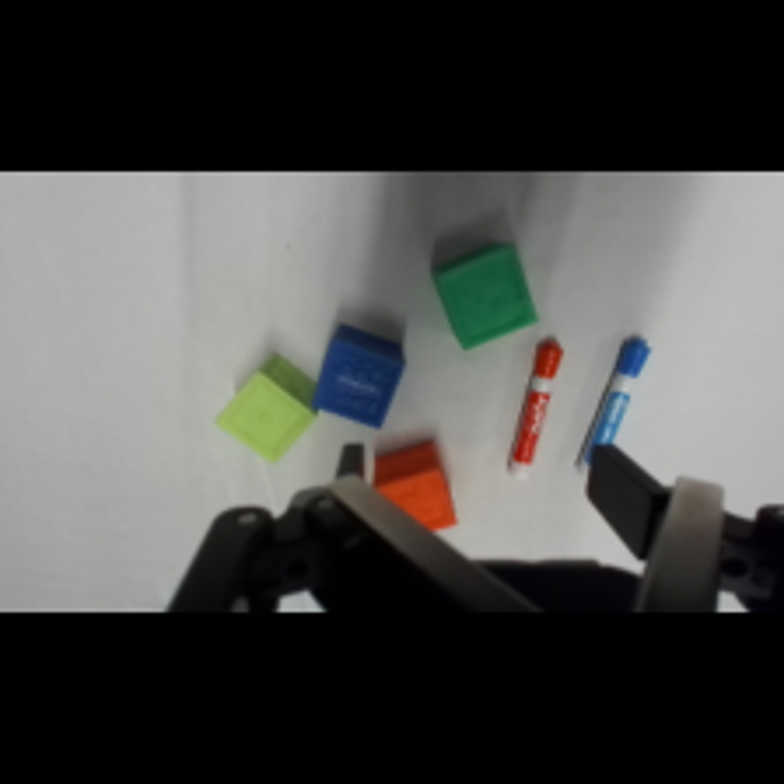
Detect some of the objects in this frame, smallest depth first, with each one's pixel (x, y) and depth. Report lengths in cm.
1. green block: [484, 295], 29.4 cm
2. blue block: [362, 372], 31.1 cm
3. lime green block: [271, 411], 32.0 cm
4. orange block: [414, 481], 34.4 cm
5. blue marker: [635, 355], 34.8 cm
6. red marker: [523, 456], 37.6 cm

